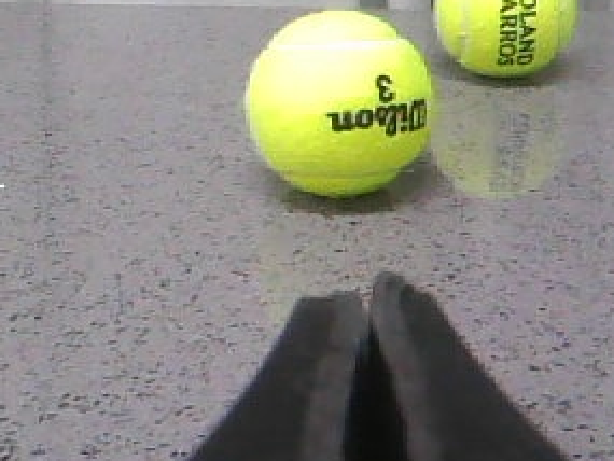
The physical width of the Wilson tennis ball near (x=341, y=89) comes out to 66 mm.
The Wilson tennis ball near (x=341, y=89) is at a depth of 356 mm.
